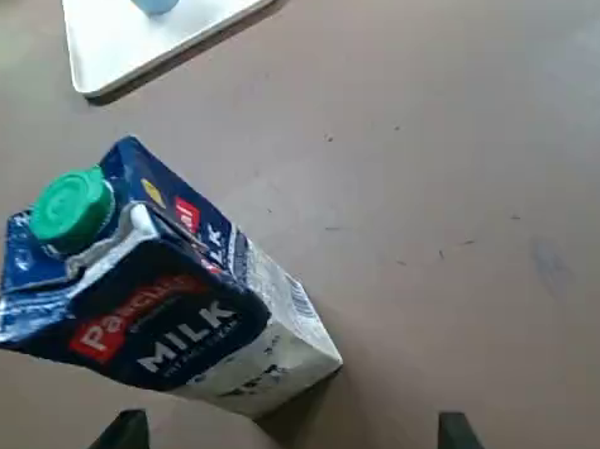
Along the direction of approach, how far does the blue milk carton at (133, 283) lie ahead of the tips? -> Approximately 1.7 cm.
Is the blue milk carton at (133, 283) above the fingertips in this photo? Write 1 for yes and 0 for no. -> 1.
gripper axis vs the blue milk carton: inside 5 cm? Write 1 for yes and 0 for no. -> 0
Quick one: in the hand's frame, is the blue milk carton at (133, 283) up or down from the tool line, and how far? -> It's 3.9 cm up.
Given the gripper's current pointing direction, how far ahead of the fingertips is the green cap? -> 3.3 cm from the fingertips.
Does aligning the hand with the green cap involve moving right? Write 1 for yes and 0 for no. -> 0
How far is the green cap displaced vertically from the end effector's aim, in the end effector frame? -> Should be 6.5 cm up.
